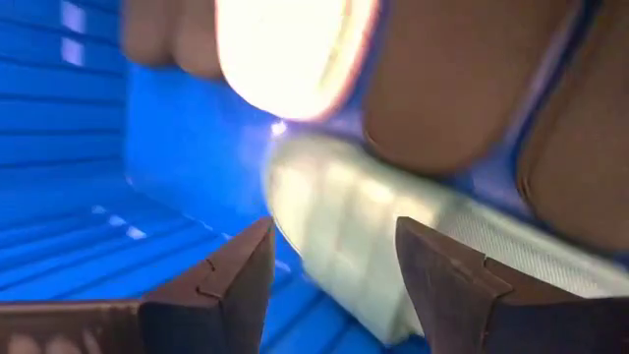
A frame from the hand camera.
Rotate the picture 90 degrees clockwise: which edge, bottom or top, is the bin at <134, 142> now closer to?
top
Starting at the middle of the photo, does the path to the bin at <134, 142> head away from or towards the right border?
away from
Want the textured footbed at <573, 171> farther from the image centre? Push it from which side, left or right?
left
